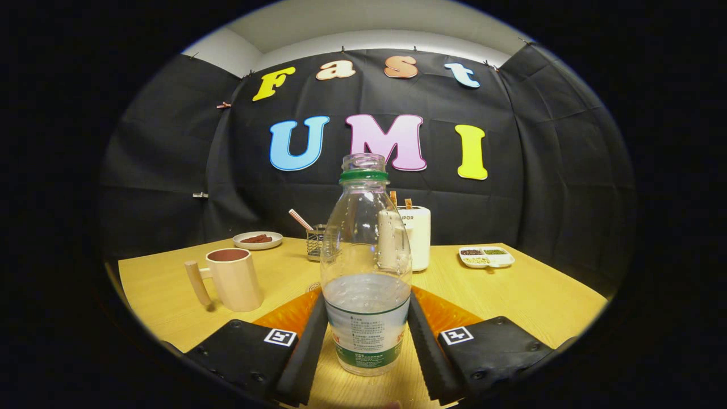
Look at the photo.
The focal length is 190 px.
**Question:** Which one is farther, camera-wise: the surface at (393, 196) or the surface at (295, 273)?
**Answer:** surface at (393, 196)

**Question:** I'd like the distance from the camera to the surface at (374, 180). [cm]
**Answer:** 11.2

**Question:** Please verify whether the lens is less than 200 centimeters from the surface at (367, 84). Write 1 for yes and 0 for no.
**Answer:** 1

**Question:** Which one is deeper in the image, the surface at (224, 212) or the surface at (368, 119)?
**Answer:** surface at (224, 212)

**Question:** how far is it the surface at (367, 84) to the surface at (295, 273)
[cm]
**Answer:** 99.3

